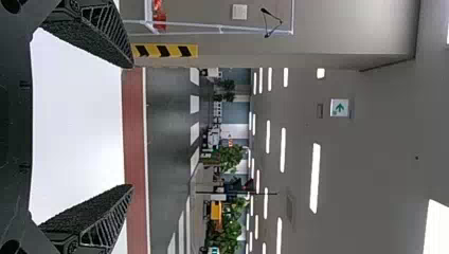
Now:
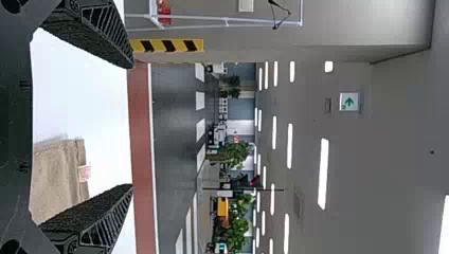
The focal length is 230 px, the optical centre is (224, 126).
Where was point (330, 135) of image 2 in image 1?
[322, 140]
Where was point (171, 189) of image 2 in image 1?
[163, 193]
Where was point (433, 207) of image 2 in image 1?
[418, 211]
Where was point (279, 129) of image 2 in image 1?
[272, 133]
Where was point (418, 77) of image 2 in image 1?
[404, 86]
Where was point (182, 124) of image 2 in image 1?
[176, 127]
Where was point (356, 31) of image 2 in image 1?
[345, 40]
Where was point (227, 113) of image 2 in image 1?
[221, 117]
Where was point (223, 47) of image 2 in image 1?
[217, 53]
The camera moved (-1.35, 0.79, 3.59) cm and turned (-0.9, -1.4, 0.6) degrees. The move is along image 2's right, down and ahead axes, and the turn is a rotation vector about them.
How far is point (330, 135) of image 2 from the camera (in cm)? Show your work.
In image 1: (322, 140)
Lens distortion: small
Without the rotation = (322, 140) rotated by (0.9, 1.4, -0.6) degrees = (329, 135)
Disparity in x = 329 - 330 = -1 px, too small to triangulate
Estimated depth ≈ 380.4 cm
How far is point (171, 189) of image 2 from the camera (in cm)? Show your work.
In image 1: (163, 193)
Lens distortion: small
Without the rotation = (163, 193) rotated by (0.9, 1.4, -0.6) degrees = (170, 189)
Disparity in x = 170 - 171 = -1 px, too small to triangulate
Estimated depth ≈ 398.8 cm
